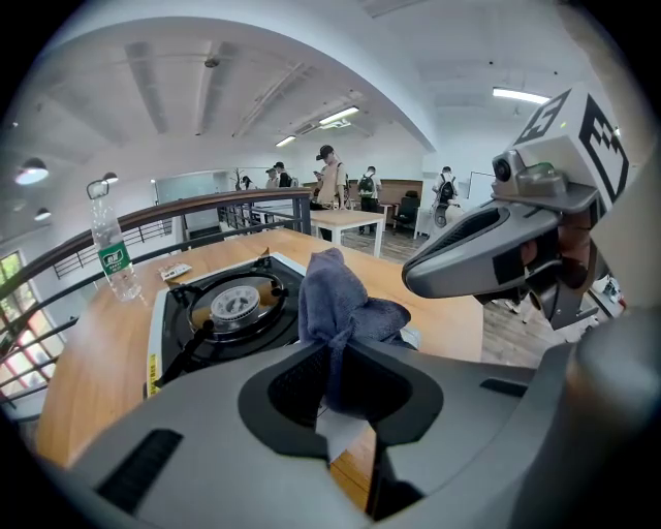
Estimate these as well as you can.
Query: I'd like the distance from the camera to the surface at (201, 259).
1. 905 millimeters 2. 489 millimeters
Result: 2. 489 millimeters
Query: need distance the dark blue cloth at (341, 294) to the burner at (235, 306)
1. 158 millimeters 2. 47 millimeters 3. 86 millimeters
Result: 1. 158 millimeters
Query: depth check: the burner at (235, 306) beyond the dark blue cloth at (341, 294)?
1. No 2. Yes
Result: 2. Yes
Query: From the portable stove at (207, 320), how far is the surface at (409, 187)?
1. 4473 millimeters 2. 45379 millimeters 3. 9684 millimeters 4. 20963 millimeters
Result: 1. 4473 millimeters
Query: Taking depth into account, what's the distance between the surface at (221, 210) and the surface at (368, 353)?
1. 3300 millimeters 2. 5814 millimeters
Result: 2. 5814 millimeters
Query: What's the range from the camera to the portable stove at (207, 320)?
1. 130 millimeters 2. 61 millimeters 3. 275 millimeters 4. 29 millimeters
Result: 1. 130 millimeters
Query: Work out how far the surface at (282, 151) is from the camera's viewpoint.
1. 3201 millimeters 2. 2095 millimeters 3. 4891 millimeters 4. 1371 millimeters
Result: 3. 4891 millimeters
